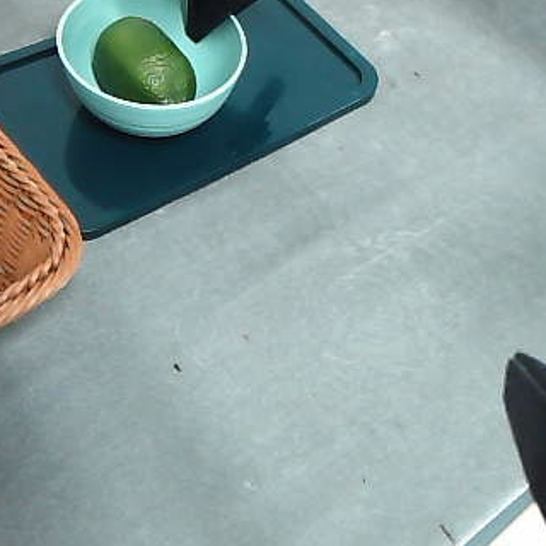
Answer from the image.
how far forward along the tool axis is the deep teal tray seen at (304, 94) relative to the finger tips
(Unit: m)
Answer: About 0.441 m along the axis.
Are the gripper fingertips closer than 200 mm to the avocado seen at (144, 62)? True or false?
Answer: False
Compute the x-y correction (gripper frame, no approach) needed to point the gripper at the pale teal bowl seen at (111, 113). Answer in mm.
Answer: It's 70 mm left and 51 mm down in the gripper's frame.
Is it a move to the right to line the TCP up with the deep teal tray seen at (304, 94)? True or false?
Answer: True
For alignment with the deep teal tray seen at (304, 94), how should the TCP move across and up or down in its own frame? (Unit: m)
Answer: The alignment correction needed for the deep teal tray seen at (304, 94) in the end effector's frame is 0.058 m right and 0.057 m down.
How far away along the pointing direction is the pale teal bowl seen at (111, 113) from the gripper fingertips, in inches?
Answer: About 14.3 in.
